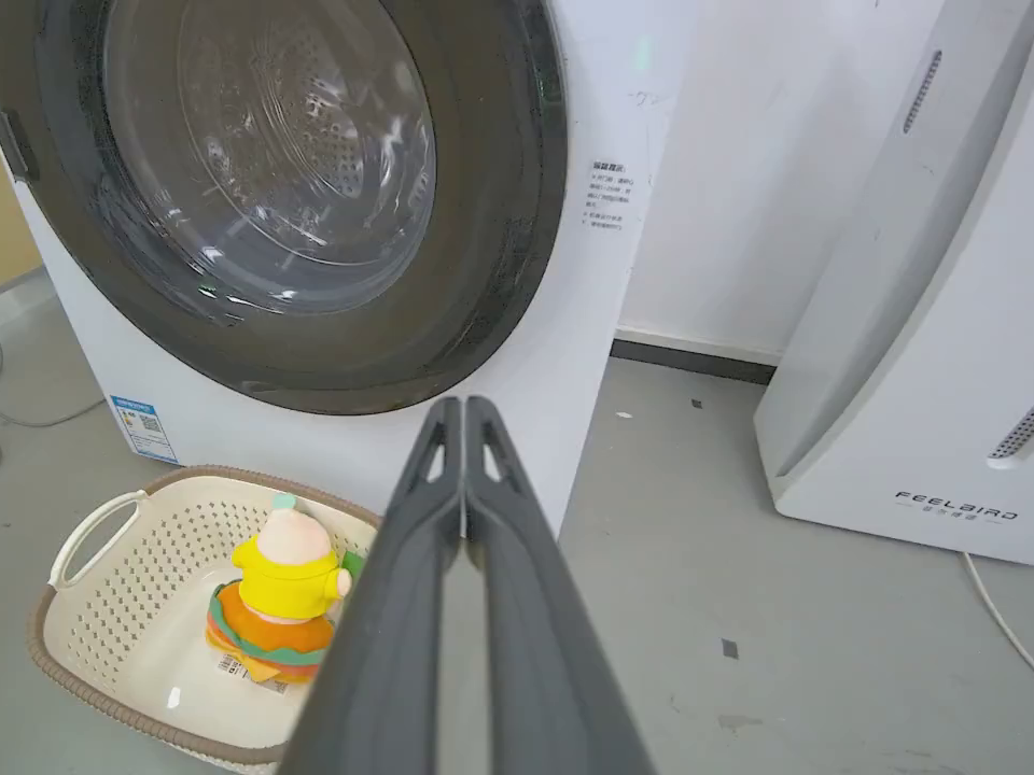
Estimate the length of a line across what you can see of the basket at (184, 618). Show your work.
Actual span ≈ 25.1 cm
Edge pixels: (138, 730), (246, 472)
Apparent span = √((246 - 138)² + (730 - 472)²) = 280 px
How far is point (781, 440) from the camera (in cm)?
74.9
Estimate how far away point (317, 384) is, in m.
0.507
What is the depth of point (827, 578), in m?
0.667
